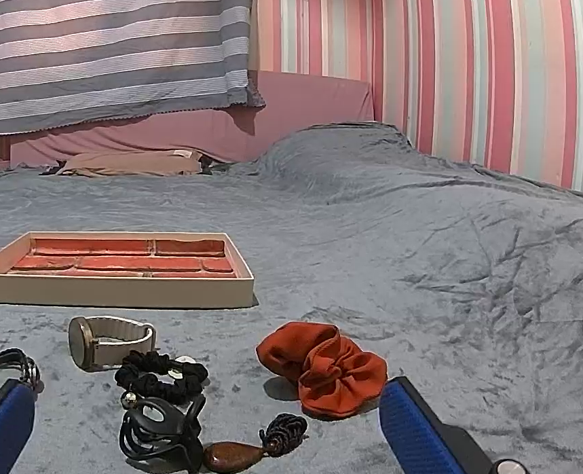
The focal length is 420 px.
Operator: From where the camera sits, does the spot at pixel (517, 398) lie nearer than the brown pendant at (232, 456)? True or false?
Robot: False
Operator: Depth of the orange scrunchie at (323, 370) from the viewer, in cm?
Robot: Around 29.1cm
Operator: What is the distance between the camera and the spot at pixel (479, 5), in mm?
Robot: Around 1344mm
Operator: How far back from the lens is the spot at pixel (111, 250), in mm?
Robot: Around 635mm
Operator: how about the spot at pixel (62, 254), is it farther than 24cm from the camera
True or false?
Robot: True
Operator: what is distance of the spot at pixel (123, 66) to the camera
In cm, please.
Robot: Around 191.1cm
